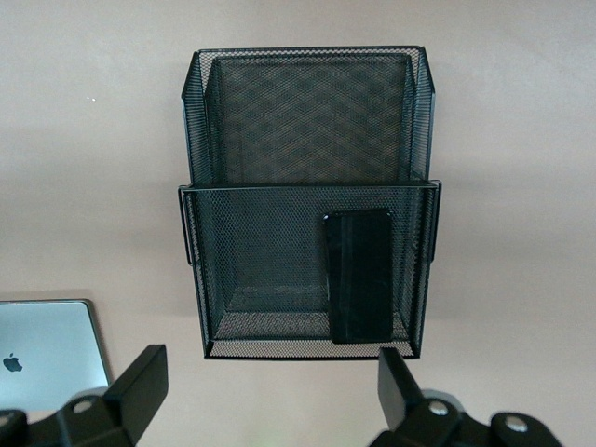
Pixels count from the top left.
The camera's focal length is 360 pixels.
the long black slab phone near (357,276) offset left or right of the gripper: Right 7.4 centimetres.
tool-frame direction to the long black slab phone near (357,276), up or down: Down.
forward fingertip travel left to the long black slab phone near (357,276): 22.2 centimetres.
